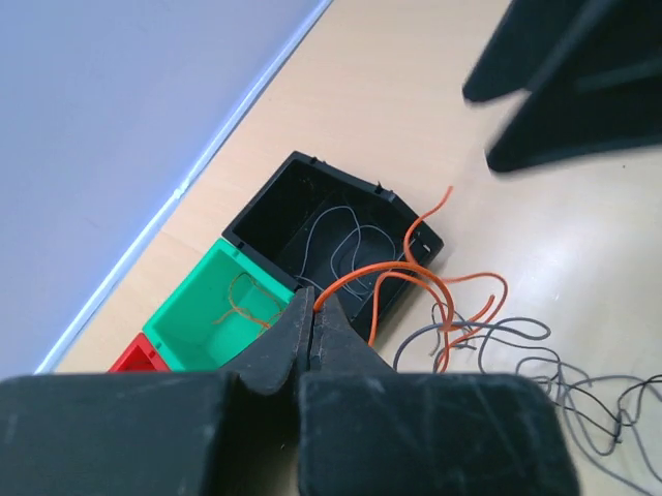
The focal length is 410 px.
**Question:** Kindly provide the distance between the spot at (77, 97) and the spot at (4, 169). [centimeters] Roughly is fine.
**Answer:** About 12 cm.

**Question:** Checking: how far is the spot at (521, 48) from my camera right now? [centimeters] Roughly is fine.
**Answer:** It's 19 cm away.

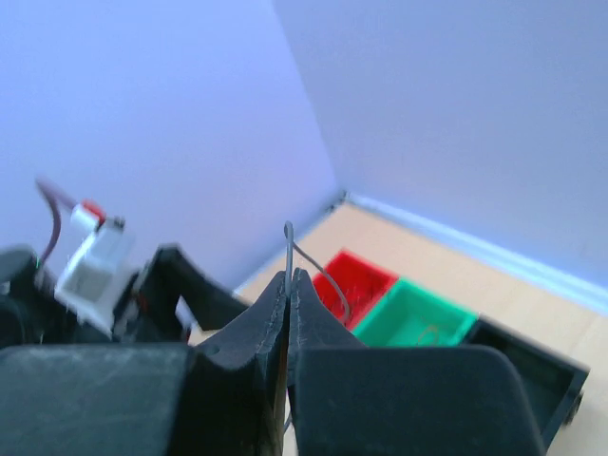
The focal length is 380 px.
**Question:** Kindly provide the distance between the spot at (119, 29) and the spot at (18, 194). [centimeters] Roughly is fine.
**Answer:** About 27 cm.

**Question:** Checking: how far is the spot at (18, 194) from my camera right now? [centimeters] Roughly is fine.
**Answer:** It's 53 cm away.

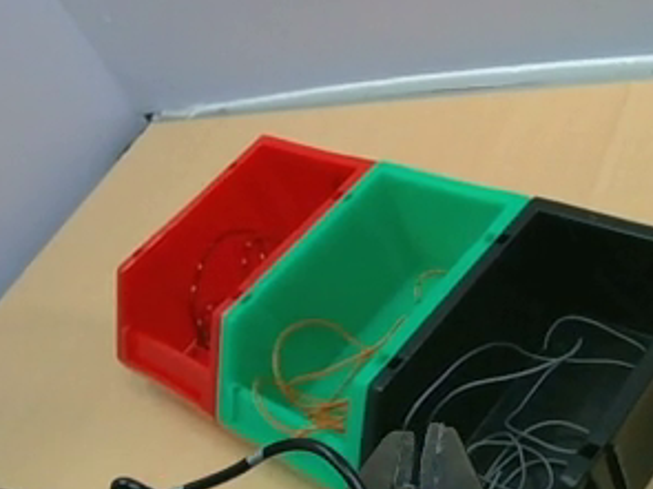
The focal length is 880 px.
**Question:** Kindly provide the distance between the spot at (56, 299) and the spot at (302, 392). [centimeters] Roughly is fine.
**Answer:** About 31 cm.

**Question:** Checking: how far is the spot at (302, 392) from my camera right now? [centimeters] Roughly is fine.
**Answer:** It's 52 cm away.

